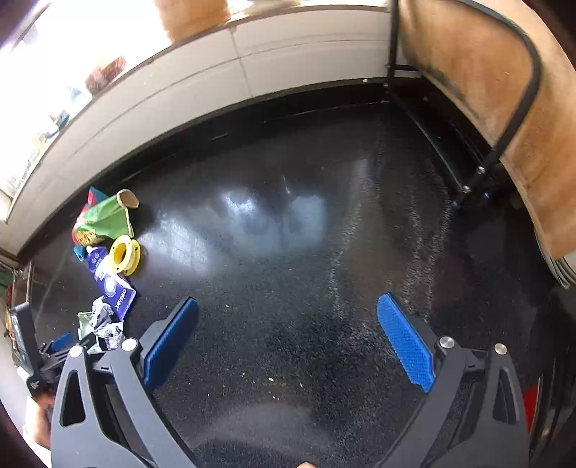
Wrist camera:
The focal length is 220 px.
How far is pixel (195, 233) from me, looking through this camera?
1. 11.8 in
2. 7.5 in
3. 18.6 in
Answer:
1
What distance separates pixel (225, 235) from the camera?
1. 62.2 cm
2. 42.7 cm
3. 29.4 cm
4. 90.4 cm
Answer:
3
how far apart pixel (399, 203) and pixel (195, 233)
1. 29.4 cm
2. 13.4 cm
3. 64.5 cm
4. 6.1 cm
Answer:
1
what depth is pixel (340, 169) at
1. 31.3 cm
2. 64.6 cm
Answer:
1
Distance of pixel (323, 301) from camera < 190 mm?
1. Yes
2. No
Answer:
2
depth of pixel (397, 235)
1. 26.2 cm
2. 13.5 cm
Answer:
1
